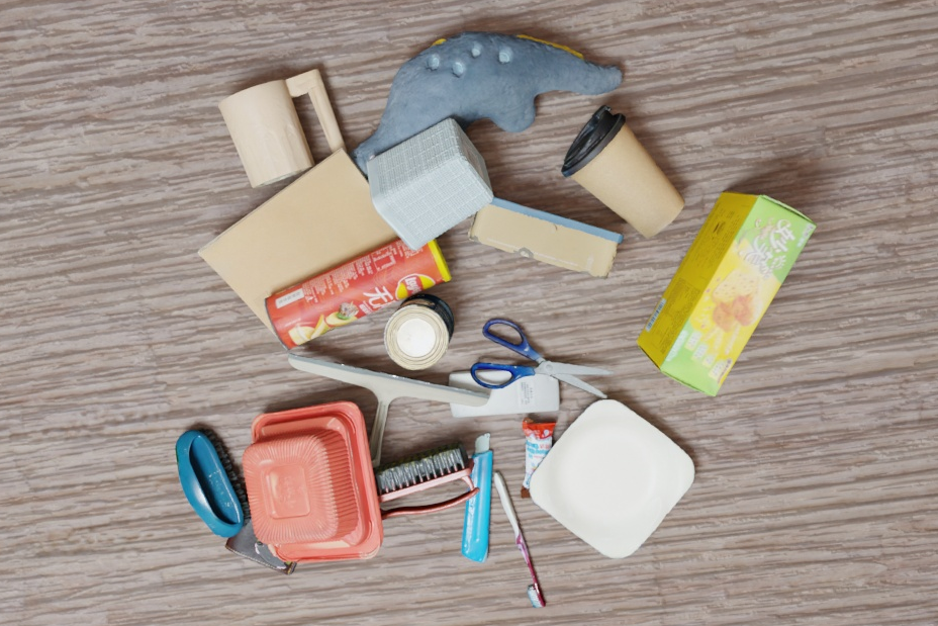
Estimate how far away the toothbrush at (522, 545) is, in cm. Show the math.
Opposite edges: (497, 472), (539, 607)
True size across the line of sight: about 17.9 cm
Apparent size = sqrt((539 - 497)^2 + (607 - 472)^2) = 141 px
Focal length: about 930 px
Distance = focal length * true size / apparent size = 930 * 17.9 / 141 = 118.1 cm
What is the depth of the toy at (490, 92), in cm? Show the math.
Opposite edges: (354, 149), (621, 80)
True size across the line of sight: about 31.5 cm
Apparent size = sqrt((621 - 354)^2 + (149 - 80)^2) = 276 px
Distance = focal length * true size / apparent size = 930 * 31.5 / 276 = 106.1 cm
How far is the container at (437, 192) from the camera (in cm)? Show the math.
Opposite edges: (378, 213), (479, 152)
True size across the line of sight: about 13.1 cm
Apparent size = sqrt((479 - 378)^2 + (213 - 152)^2) = 118 px
Distance = focal length * true size / apparent size = 930 * 13.1 / 118 = 103.2 cm
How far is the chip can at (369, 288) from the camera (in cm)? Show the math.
Opposite edges: (270, 325), (441, 252)
True size across the line of sight: about 21.9 cm
Apparent size = sqrt((441 - 270)^2 + (325 - 252)^2) = 186 px
Distance = focal length * true size / apparent size = 930 * 21.9 / 186 = 109.5 cm
